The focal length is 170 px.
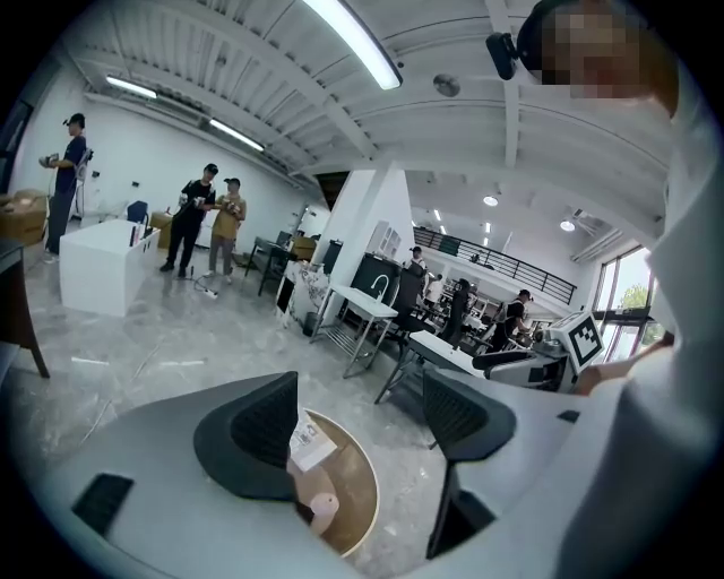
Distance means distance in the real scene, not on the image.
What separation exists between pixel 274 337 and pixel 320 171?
11.220 feet

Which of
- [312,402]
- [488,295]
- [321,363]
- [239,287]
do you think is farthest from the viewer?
[488,295]

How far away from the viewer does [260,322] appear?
1.919 metres

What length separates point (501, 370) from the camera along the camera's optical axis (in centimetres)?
16.8

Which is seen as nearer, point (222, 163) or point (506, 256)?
point (222, 163)

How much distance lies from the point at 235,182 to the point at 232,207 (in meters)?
0.439

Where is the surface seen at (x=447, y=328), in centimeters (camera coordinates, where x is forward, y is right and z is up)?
(177.8, 95.2, -44.4)

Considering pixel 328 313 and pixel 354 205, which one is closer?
pixel 328 313

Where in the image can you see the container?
(325, 509)

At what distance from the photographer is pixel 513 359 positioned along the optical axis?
0.217 meters

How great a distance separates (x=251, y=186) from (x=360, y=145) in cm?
328.6

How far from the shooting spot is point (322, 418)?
0.651 metres

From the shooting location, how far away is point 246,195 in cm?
357.3

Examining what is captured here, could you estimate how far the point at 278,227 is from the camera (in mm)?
4653

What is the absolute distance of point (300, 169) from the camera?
11.328 ft

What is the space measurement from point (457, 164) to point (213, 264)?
12.647 feet

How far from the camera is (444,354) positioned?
122.8 cm

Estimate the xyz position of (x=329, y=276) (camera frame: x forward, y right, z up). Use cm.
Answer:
(234.3, -45.7, 17.6)
